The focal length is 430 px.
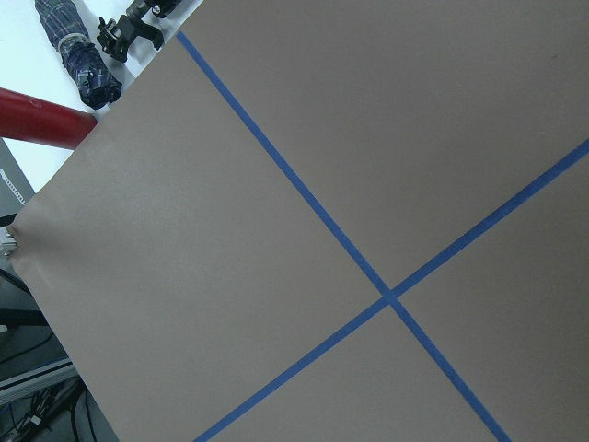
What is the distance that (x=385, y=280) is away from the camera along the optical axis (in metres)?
0.440

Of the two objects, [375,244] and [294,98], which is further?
[294,98]

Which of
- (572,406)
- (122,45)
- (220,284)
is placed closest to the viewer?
(572,406)

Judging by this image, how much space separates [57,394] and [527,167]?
1563 mm

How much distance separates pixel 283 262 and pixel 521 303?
0.238m

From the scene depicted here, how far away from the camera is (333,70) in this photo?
1.498 ft

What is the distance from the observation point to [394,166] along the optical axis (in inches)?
17.15

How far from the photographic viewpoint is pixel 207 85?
0.508 metres

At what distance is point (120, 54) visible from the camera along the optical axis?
63.4 centimetres

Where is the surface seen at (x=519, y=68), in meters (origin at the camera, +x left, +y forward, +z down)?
(-0.209, 0.397, -0.144)

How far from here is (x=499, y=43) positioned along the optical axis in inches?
15.84

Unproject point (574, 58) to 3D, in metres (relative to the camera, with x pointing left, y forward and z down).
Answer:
(-0.251, 0.382, -0.148)

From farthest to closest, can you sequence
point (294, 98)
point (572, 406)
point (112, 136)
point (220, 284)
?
point (112, 136)
point (220, 284)
point (294, 98)
point (572, 406)

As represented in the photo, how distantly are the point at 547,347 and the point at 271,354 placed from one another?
27.6cm

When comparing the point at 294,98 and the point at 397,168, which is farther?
the point at 294,98

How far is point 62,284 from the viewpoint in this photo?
585 mm

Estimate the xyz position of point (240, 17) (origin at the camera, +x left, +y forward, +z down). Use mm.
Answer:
(62, 493, -237)

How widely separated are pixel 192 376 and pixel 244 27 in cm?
41.6

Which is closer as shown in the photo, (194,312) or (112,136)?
(194,312)

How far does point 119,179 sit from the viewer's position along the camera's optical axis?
0.553 meters

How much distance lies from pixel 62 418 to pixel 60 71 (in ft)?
4.369

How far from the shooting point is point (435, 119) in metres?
0.422

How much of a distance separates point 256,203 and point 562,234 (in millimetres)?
305
